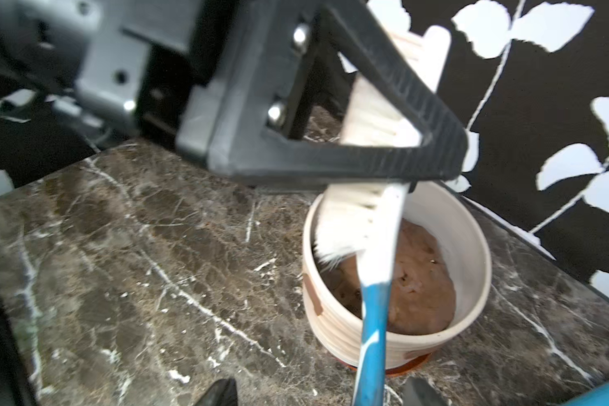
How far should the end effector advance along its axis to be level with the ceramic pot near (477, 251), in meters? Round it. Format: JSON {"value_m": 0.21}
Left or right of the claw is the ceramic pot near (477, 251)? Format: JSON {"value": "right"}
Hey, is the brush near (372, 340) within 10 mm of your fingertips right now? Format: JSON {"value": false}
